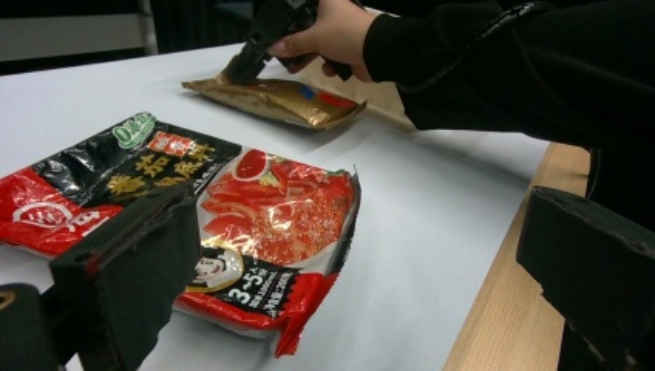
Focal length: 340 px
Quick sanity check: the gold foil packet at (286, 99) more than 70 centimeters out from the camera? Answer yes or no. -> no
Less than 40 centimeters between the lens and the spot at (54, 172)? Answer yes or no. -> yes
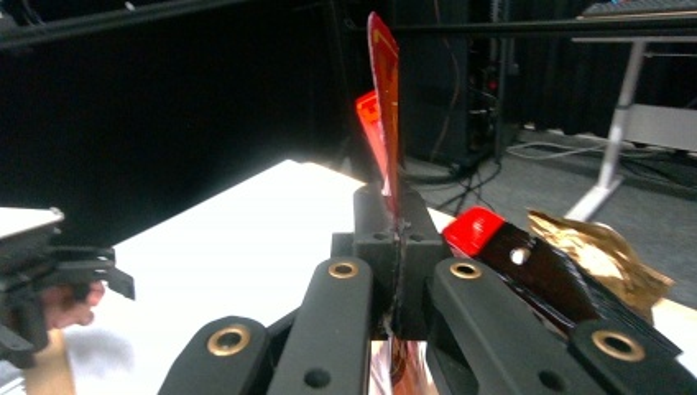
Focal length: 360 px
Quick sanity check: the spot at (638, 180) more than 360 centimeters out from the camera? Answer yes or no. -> no
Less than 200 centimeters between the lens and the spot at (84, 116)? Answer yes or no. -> yes
